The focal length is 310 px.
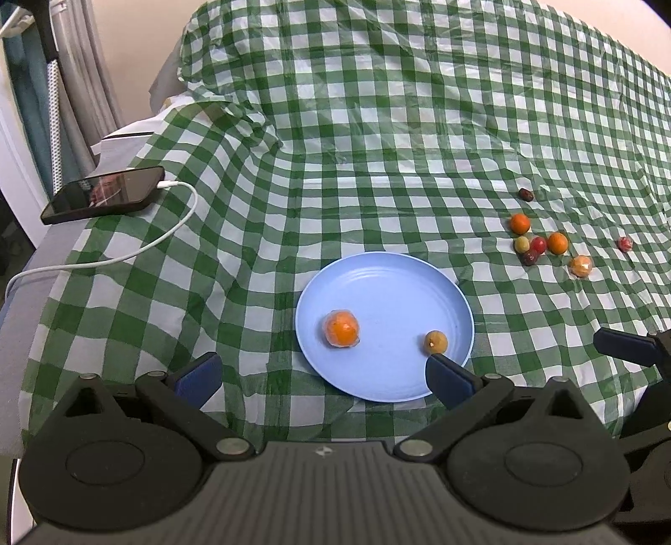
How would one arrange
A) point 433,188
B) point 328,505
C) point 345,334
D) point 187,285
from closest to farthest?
point 328,505 < point 187,285 < point 345,334 < point 433,188

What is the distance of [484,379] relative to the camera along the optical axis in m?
0.096

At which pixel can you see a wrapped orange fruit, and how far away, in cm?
[342, 328], 31.2 cm

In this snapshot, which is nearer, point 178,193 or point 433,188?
point 178,193

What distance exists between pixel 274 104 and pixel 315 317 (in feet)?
1.473

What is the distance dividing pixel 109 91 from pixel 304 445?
1063 millimetres

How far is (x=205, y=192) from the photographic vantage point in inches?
14.77

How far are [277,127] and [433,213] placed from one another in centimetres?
35.0

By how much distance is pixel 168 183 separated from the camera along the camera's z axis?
0.956 ft

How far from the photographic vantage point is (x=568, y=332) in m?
0.314

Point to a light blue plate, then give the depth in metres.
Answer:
(386, 294), 0.376 metres

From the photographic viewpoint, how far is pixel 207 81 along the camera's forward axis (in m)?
0.516

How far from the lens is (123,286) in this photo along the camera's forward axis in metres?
0.225

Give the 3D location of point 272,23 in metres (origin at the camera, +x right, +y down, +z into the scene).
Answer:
(-0.107, -0.511, 0.462)

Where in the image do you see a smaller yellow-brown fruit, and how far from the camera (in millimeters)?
[436, 342], 308 millimeters

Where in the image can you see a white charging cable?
(126, 256)

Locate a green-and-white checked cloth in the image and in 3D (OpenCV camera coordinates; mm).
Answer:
(378, 147), at (104, -261, 576)

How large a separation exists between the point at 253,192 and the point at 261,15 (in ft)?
1.288

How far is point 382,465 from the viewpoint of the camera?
0.176ft

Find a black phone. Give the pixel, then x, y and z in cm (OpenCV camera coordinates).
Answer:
[103, 199], at (-23.7, -8.4, 26.3)

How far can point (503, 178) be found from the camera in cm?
53.7

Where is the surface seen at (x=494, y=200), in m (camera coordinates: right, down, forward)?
(0.312, -0.144, 0.503)

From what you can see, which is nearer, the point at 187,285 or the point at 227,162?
the point at 187,285
